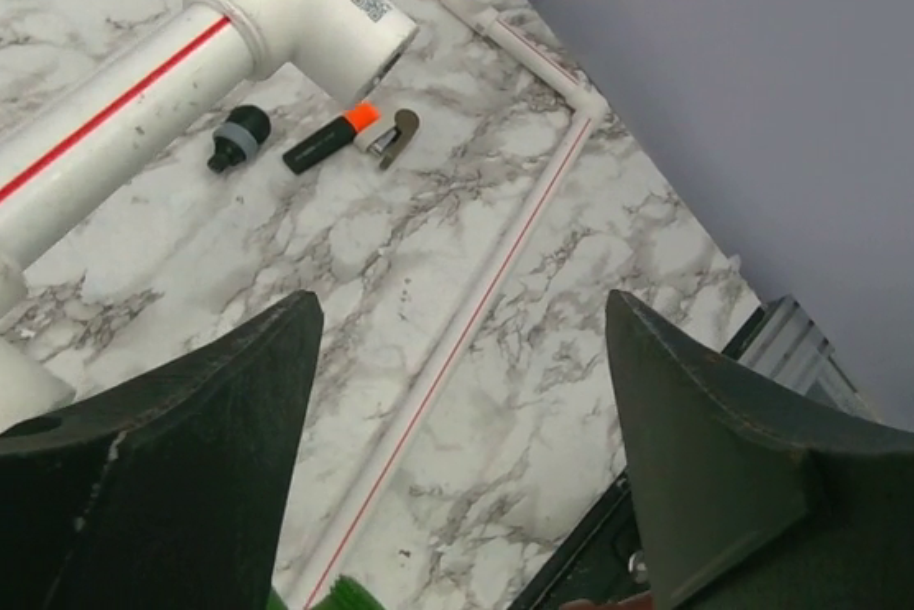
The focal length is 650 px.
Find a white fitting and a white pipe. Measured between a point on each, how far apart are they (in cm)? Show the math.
White fitting: pixel (357, 35), depth ≈ 20.0 cm
White pipe: pixel (53, 173), depth ≈ 14.9 cm
Gap across the image ≈ 7.7 cm
Depth gap = 20.0 - 14.9 = 5.1 cm
Distance = sqrt(gap across the image^2 + depth gap^2) = sqrt(7.7^2 + 5.1^2) = 9.2 cm
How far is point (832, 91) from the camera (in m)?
0.668
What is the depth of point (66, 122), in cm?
15.5
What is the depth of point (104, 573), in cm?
6.7
